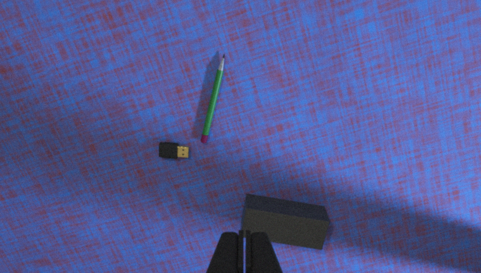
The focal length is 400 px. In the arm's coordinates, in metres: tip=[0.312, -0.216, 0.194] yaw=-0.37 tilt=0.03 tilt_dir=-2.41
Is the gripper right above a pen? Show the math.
Pen: at (212, 101)
Spot straight below the gripper: (248, 78)
Gap right in the image ≈ -0.037 m
Gap up in the image ≈ -0.023 m
Image right, in the arm's axes = (cos(yaw), sin(yaw)) = (cos(-0.37), sin(-0.37)) = (0.932, -0.362)
Image up, in the arm's axes = (-sin(yaw), cos(yaw)) = (0.362, 0.932)
Move = gap right × image right + gap up × image up = -0.037 × (0.932, -0.362) + (-0.023) × (0.362, 0.932) = (-0.043, -0.008) m
New position = tip + move = (0.312, -0.216) + (-0.043, -0.008) = (0.269, -0.224) m
Length of the move = √((-0.043)² + (-0.008)²) = 0.044 m
Lined up (within 0.02 m)? 0.044 ≥ 0.02, so no
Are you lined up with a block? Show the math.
Block: at (286, 220)
Spot straight below the gripper: (248, 78)
Gap right in the image ≈ 0.042 m
Gap up in the image ≈ -0.147 m
Image right, in the arm's axes = (cos(yaw), sin(yaw)) = (cos(-0.37), sin(-0.37)) = (0.932, -0.362)
Image up, in the arm's axes = (-sin(yaw), cos(yaw)) = (0.362, 0.932)
Move = gap right × image right + gap up × image up = 0.042 × (0.932, -0.362) + (-0.147) × (0.362, 0.932) = (-0.014, -0.152) m
New position = tip + move = (0.312, -0.216) + (-0.014, -0.152) = (0.298, -0.368) m
Length of the move = √((-0.014)² + (-0.152)²) = 0.153 m
Lined up (within 0.02 m)? 0.153 ≥ 0.02, so no
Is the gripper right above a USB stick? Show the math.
USB stick: at (172, 150)
Spot straight below the gripper: (248, 78)
Gap right in the image ≈ -0.082 m
Gap up in the image ≈ -0.077 m
Image right, in the arm's axes = (cos(yaw), sin(yaw)) = (cos(-0.37), sin(-0.37)) = (0.932, -0.362)
Image up, in the arm's axes = (-sin(yaw), cos(yaw)) = (0.362, 0.932)
Move = gap right × image right + gap up × image up = -0.082 × (0.932, -0.362) + (-0.077) × (0.362, 0.932) = (-0.104, -0.042) m
New position = tip + move = (0.312, -0.216) + (-0.104, -0.042) = (0.208, -0.258) m
Length of the move = √((-0.104)² + (-0.042)²) = 0.112 m
Lined up (within 0.02 m)? 0.112 ≥ 0.02, so no
